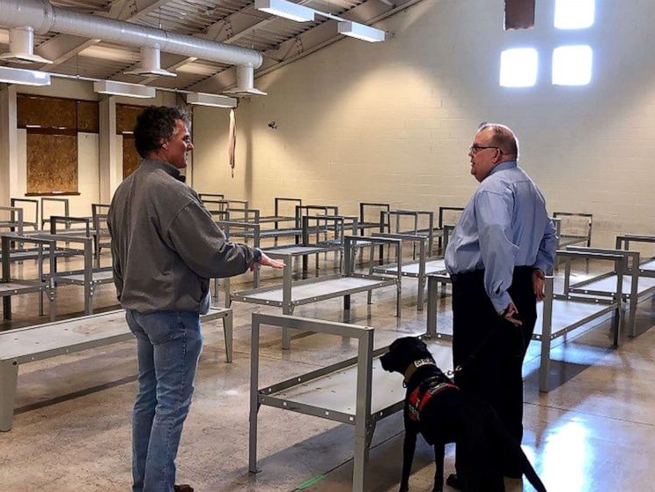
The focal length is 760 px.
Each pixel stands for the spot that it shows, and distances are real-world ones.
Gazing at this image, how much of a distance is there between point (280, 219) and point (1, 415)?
6563 millimetres

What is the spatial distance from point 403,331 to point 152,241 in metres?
3.62

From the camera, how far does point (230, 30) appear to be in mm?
12467

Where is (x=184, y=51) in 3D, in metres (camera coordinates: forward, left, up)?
(11.60, 2.16, 2.94)

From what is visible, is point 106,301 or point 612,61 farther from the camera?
point 612,61

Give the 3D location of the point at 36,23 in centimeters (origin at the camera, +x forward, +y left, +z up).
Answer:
(929, 349, 267)

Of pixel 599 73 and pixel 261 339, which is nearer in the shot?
pixel 261 339

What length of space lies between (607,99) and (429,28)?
3261mm

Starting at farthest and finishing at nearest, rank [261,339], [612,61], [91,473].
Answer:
[612,61] → [261,339] → [91,473]

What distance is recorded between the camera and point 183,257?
2455mm

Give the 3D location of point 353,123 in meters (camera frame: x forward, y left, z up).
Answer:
(13.54, -0.47, 2.19)

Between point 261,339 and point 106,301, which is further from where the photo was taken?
point 106,301

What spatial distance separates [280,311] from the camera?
6.62m

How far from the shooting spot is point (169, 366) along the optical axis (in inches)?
99.6

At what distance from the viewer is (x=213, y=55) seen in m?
12.1

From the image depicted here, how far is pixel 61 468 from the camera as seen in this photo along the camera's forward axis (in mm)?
3143

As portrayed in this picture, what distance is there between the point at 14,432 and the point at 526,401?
8.55ft

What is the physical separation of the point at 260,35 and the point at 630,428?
11100mm

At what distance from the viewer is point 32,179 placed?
13.4 meters

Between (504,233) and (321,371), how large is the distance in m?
1.16

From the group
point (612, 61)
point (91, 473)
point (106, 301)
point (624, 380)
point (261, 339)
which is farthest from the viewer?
point (612, 61)

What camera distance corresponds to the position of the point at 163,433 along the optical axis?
255 centimetres

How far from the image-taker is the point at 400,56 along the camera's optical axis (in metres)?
12.9
